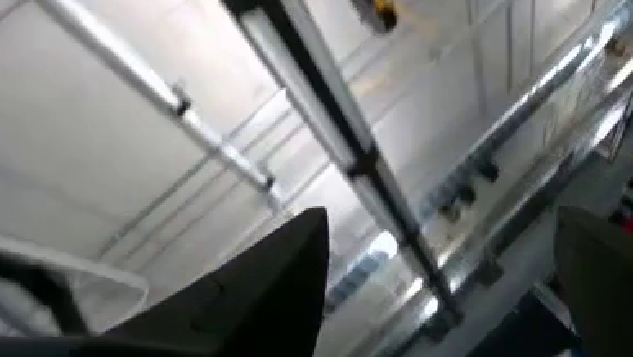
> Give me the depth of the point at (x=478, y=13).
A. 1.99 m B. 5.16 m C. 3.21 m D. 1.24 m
C.
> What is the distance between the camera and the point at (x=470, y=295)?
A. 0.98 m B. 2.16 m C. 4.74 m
C.
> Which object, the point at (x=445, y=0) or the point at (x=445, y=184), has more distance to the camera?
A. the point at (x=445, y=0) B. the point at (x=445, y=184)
B.
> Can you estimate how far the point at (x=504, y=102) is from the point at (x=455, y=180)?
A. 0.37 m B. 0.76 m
B.
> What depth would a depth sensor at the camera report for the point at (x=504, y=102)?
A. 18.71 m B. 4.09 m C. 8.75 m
B.
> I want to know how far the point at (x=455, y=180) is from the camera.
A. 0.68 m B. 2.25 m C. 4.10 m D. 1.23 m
C.
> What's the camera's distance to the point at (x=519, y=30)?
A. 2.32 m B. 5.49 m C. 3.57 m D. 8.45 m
C.
